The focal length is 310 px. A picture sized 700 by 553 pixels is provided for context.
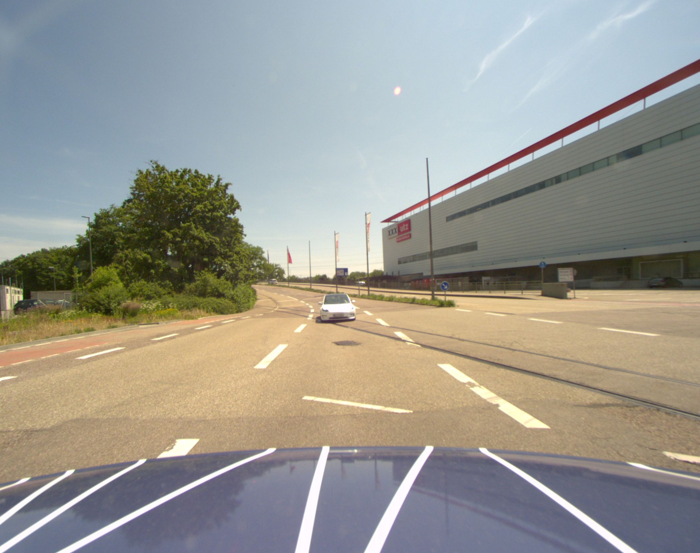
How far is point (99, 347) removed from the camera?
30.4ft

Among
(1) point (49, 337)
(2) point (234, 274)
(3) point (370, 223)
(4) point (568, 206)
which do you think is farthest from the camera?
(4) point (568, 206)

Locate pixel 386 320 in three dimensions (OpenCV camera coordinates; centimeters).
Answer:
(179, 227, 1577)

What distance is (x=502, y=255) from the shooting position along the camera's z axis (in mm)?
77991

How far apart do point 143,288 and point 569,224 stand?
71489mm

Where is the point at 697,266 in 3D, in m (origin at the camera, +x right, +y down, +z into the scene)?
(48.60, -1.15, 47.61)

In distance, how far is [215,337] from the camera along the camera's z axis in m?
11.2

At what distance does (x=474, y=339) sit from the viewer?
9580 millimetres

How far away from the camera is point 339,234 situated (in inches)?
2145

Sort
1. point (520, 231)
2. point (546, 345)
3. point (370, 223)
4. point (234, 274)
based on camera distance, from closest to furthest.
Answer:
point (546, 345), point (234, 274), point (370, 223), point (520, 231)

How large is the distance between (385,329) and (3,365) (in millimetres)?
11528

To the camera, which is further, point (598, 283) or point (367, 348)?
point (598, 283)

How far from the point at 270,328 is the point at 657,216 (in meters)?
63.1

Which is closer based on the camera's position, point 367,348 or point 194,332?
point 367,348

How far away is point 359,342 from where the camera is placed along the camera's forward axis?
972 cm

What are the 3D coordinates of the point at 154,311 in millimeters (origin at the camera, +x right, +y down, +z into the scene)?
(-12232, 2196, 17947)

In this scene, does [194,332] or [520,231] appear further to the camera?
[520,231]

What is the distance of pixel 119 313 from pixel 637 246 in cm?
7029

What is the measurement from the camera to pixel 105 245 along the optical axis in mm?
40315

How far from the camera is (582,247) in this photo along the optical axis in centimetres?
6103

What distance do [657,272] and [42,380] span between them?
68915 mm

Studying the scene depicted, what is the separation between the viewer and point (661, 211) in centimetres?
5051

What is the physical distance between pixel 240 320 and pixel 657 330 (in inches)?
708
